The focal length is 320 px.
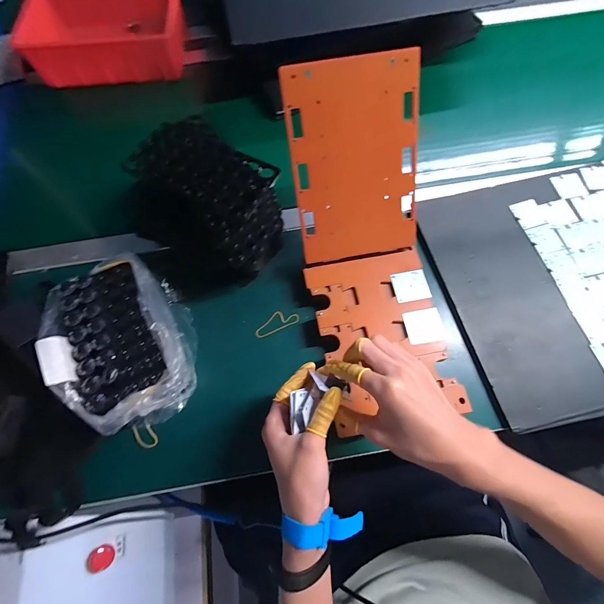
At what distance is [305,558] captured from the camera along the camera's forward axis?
0.953 feet

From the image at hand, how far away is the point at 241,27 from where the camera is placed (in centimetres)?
53.8

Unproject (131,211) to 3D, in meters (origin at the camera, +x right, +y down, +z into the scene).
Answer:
(-0.249, -0.131, 0.473)

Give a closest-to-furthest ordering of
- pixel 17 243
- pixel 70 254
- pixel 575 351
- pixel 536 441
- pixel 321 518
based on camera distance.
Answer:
pixel 321 518
pixel 575 351
pixel 70 254
pixel 17 243
pixel 536 441

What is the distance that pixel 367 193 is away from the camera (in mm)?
434

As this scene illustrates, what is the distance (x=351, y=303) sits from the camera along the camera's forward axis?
1.500 feet

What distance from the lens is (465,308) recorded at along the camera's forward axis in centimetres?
47.0

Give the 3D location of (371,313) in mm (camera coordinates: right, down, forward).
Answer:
(97, 16, 451)

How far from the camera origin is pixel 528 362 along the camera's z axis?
1.456 ft

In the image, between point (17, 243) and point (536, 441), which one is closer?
point (17, 243)

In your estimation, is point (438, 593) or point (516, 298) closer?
point (438, 593)

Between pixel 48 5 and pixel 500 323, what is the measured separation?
1003mm

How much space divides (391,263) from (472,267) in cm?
12.9

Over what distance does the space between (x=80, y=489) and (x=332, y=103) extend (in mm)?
549

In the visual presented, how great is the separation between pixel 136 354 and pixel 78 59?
579mm

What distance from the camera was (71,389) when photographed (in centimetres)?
38.5

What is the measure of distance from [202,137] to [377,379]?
40.3cm

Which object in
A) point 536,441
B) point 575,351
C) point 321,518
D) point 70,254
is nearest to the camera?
point 321,518

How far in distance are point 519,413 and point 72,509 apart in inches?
22.07

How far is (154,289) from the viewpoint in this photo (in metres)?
0.46

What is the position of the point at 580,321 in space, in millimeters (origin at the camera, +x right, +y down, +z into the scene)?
(395, 28, 461)

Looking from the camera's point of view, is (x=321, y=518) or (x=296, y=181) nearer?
(x=321, y=518)

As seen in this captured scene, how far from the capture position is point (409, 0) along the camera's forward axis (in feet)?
1.99
